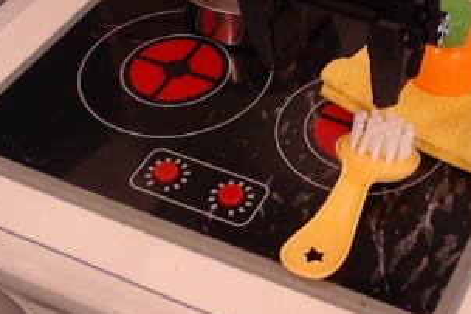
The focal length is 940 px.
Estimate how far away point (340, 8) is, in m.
0.387
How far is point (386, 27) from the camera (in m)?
0.365
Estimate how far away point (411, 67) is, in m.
0.409
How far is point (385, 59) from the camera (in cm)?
37.9
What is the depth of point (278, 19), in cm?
41.1
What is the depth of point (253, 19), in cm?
40.7
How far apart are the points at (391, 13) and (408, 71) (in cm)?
4.6
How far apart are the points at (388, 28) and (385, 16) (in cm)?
0.5
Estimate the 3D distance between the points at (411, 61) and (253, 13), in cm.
7.1
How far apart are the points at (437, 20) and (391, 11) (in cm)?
1.8
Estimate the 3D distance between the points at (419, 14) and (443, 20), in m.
0.010
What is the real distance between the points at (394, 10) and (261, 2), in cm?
6.2
